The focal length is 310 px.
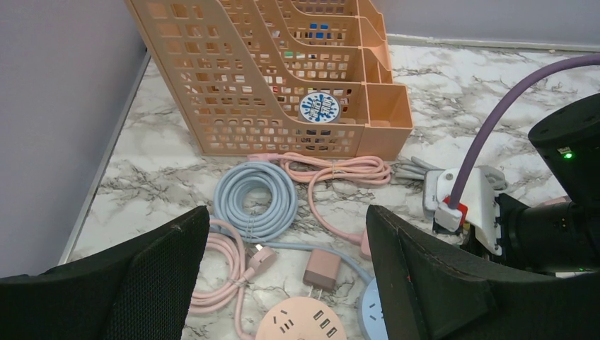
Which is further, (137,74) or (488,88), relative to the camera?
(137,74)

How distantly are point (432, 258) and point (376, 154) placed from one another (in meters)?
0.416

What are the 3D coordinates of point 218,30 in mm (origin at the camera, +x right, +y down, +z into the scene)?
(-83, -140, 299)

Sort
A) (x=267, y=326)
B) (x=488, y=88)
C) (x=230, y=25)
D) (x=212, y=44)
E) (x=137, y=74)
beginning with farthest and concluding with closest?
(x=137, y=74), (x=488, y=88), (x=267, y=326), (x=212, y=44), (x=230, y=25)

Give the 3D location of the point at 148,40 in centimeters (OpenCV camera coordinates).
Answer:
(-15.5, -13.4, 30.5)

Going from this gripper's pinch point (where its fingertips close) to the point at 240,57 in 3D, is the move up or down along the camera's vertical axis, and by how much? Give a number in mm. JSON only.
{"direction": "up", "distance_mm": 143}

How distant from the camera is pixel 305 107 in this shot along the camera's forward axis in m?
0.457

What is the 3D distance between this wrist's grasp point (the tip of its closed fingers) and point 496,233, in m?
0.201

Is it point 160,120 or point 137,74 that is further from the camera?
point 137,74

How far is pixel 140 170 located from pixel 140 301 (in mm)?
458

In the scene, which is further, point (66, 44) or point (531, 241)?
point (66, 44)

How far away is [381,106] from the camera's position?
1.667ft

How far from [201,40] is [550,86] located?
0.652 m

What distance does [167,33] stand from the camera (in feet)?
0.991

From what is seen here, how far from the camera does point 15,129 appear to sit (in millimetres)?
385

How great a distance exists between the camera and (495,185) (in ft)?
1.455

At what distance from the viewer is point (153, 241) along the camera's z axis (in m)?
0.096

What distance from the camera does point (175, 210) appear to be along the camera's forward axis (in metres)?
0.456

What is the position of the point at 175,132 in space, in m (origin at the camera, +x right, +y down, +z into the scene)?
(-0.217, -0.070, 0.522)

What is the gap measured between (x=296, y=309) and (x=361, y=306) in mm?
79

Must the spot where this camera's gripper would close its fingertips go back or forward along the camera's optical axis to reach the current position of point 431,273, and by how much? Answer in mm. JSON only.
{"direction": "back", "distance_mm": 70}

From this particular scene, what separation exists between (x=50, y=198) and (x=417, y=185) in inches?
21.61

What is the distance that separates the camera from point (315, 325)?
1.184 ft

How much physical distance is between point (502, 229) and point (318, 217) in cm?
24.2

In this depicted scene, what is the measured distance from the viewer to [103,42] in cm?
53.4

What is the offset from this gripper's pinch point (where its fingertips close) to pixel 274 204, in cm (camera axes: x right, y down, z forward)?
(-3.1, 2.3, 27.1)

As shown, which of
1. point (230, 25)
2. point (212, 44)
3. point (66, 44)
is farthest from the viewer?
point (66, 44)
